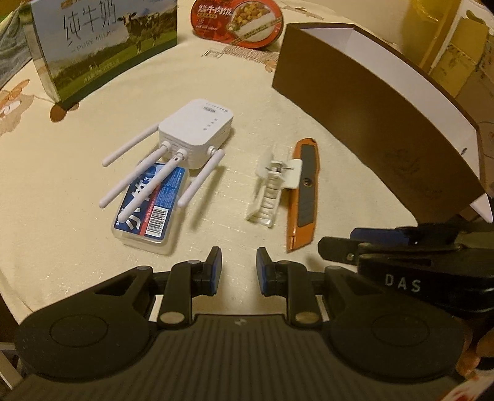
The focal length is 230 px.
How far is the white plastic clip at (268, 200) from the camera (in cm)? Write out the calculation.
Actual span: about 6.6 cm
Endpoints: (261, 224), (282, 161)
Span in the image = sqrt((282 - 261)^2 + (224 - 161)^2) = 66 px
Distance from the camera = focal length * actual span / span in the image = 230 * 6.6 / 66 = 23.0 cm
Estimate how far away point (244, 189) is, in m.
0.252
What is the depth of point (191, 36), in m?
0.438
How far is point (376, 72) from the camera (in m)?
0.388
